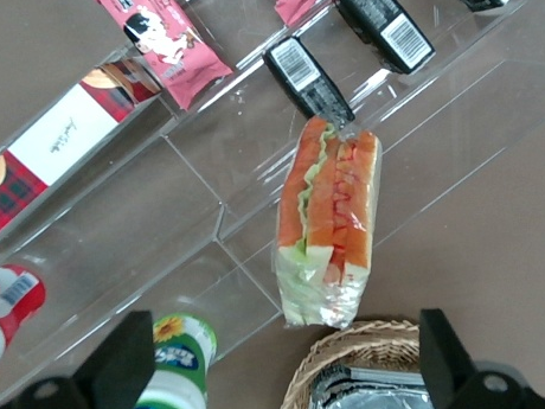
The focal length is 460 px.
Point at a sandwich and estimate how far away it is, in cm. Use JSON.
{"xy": [329, 221], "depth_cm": 22.6}
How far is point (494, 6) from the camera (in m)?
0.31
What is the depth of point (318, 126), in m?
0.29
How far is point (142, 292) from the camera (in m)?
0.33
